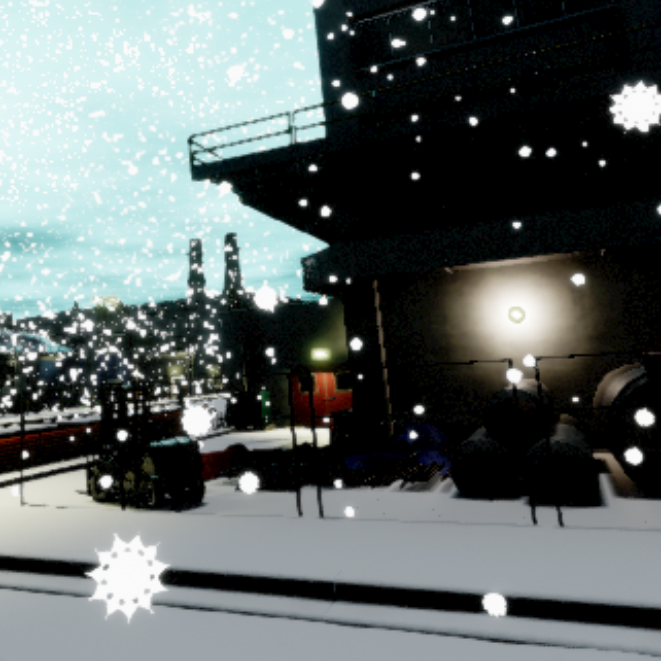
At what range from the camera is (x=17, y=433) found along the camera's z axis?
56.5 feet

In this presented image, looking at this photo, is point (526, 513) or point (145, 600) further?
point (526, 513)

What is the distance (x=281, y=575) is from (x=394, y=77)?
50.6ft

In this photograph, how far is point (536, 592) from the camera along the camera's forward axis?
6809 mm

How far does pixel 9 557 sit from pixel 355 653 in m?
5.04

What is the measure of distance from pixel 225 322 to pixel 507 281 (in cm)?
1445

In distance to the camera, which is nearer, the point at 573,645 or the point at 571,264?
the point at 573,645

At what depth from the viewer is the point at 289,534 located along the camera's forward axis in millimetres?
9390

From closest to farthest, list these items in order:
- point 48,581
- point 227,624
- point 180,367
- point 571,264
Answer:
1. point 227,624
2. point 48,581
3. point 571,264
4. point 180,367

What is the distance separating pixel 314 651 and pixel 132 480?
6974mm

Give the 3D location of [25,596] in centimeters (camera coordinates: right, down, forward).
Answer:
(-365, 309, 792)

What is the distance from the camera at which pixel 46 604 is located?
7610 mm

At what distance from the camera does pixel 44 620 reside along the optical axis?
7122mm

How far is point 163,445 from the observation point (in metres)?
12.0

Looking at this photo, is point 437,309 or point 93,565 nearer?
point 93,565

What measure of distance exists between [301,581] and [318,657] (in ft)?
4.30

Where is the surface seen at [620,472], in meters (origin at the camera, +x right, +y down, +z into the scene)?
(5.39, 2.54, 14.26)

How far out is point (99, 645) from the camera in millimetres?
6470

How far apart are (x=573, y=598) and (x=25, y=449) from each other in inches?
588

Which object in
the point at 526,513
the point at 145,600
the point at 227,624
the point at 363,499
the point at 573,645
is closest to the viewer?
the point at 145,600

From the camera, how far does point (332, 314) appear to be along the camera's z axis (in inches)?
1096

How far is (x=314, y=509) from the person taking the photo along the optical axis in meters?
11.7

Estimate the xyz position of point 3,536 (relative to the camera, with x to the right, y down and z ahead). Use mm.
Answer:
(-4925, 3025, 9791)
